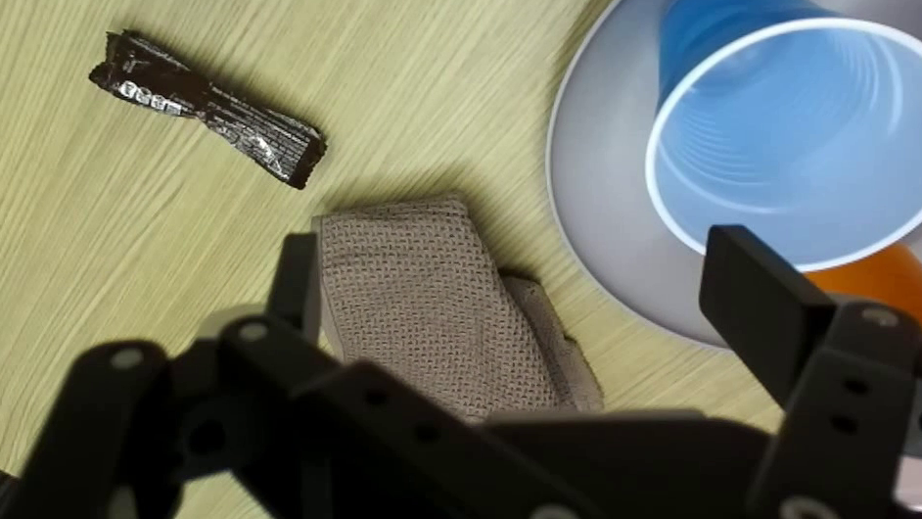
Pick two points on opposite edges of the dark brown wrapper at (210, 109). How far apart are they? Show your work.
Real span ≈ 12.4 cm
Endpoints: (106, 54), (314, 165)
Apparent span = √((314 - 106)² + (165 - 54)²) = 236 px
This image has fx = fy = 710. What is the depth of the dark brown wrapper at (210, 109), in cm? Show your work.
Depth = focal length × real span / apparent span = 710 × 12.4 / 236 = 37.3 cm
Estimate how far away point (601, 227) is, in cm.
39.2
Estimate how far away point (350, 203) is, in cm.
42.5
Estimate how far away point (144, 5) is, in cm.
37.9
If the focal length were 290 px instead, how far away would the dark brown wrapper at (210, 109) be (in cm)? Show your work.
Depth = focal length × real span / apparent span = 290 × 12.4 / 236 = 15.2 cm
